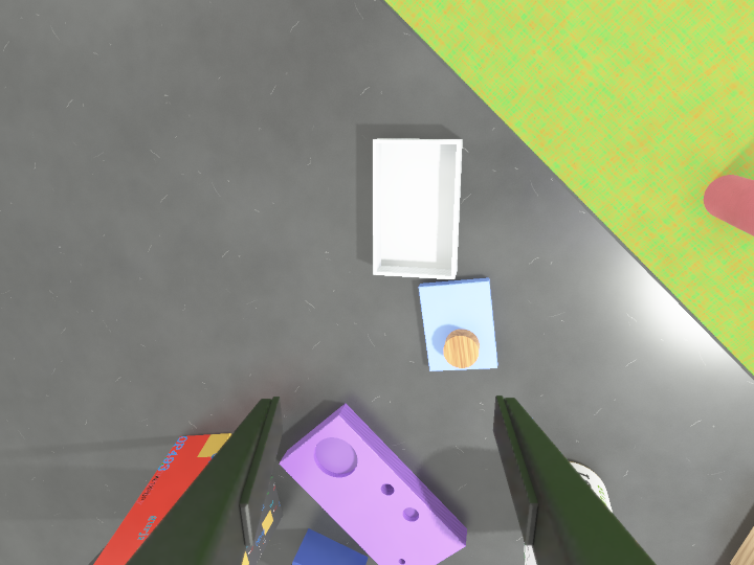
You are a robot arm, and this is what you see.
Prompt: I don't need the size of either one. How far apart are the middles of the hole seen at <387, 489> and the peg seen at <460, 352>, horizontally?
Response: 14 cm.

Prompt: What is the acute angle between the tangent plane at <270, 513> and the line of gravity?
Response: 0 deg.

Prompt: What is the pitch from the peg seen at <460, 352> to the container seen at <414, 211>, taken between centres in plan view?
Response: 11 cm.

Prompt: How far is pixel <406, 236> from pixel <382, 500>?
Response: 22 cm.

